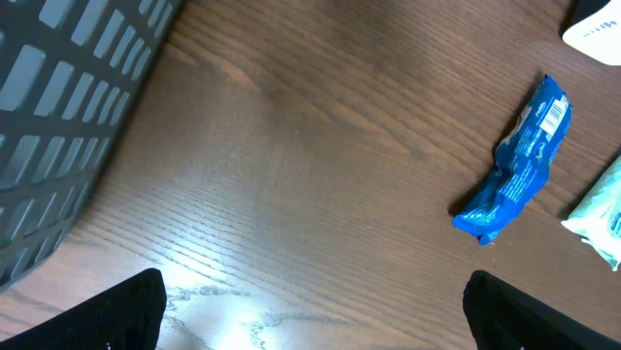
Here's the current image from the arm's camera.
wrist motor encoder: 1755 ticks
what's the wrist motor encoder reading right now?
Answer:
1755 ticks
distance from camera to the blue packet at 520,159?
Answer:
Roughly 29.8 centimetres from the viewpoint.
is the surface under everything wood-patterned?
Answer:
yes, it has a wood grain
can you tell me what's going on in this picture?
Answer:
a few crumpled wrappers or packets lie on a brown wood-grain surface, towards the right side of the view. part of a dark slatted basket or crate shows at the upper left, and two black gripper fingers poke in at the bottom corners.
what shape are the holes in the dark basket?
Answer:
they're roughly rectangular slots with rounded corners.
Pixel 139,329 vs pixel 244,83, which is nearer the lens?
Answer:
Pixel 139,329.
